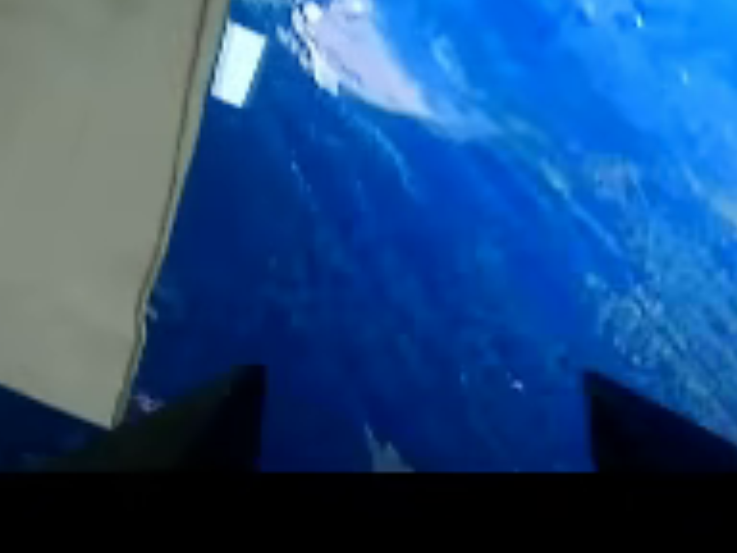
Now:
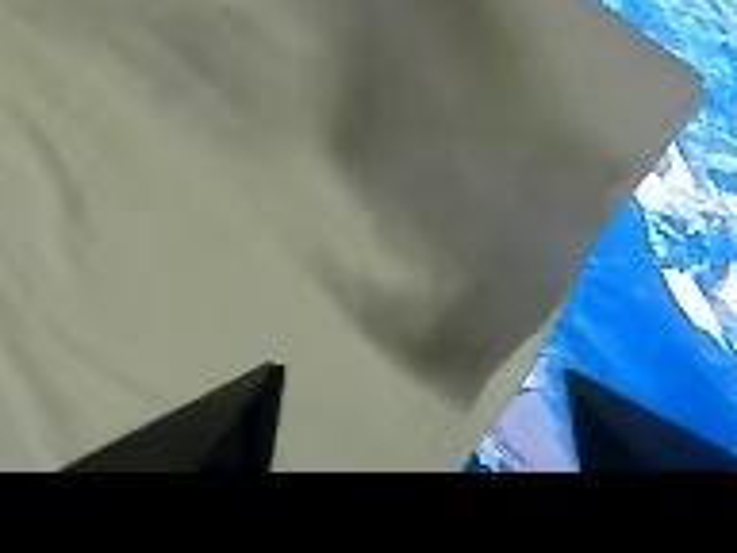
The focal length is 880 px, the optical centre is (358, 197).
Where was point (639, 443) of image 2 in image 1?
on the gripper
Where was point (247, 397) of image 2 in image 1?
on the gripper
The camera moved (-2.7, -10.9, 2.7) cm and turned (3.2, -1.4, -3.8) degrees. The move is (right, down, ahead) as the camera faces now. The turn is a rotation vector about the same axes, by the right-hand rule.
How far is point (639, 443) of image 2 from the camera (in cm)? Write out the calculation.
Match in image 1: it moves with the camera, so can't triangulate
Depth ≈ 12.5 cm
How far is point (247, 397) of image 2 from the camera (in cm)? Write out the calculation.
Match in image 1: it moves with the camera, so can't triangulate
Depth ≈ 14.5 cm
